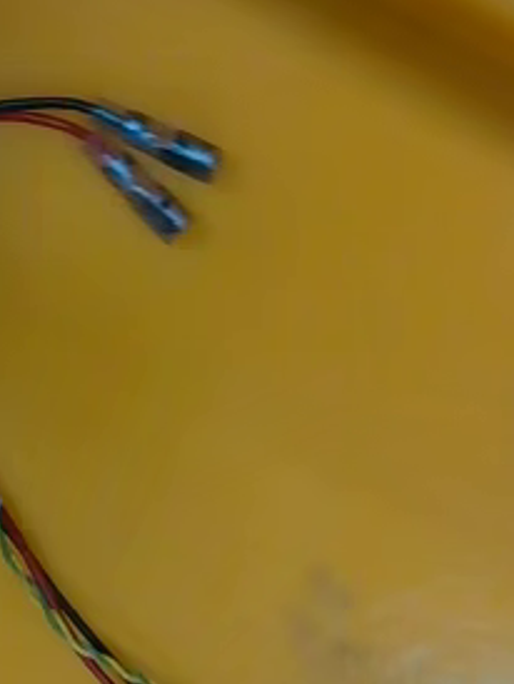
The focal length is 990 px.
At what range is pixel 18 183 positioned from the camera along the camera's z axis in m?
0.172

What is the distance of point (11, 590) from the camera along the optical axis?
0.657 feet

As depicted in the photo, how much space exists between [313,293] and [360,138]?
2.7cm

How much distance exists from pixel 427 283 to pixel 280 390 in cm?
3.3

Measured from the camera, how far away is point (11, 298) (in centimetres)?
17.9

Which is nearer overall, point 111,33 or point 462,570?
point 111,33

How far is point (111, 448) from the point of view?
186 mm

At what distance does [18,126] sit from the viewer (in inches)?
6.63

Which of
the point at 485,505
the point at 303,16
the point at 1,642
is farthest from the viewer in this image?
the point at 1,642

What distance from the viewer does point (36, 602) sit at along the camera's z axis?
19.9cm

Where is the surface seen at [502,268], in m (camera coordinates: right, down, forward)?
(0.041, -0.012, 0.165)

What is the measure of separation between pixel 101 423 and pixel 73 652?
0.053 meters

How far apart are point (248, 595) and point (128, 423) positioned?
0.138 feet

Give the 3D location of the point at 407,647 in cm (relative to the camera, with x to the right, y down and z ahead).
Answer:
(3.0, 6.0, 19.2)

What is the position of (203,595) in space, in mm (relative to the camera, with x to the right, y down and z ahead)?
(-11, 50, 194)

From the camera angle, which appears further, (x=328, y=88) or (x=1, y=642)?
(x=1, y=642)

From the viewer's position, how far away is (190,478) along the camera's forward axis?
0.610ft

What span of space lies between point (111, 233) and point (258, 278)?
2.7 centimetres

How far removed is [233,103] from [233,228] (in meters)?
0.021

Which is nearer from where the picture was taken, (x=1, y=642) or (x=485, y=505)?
(x=485, y=505)

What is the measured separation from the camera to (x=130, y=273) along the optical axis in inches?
6.87

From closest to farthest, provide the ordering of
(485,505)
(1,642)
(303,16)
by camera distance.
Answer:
1. (303,16)
2. (485,505)
3. (1,642)

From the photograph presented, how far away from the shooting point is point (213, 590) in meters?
0.193
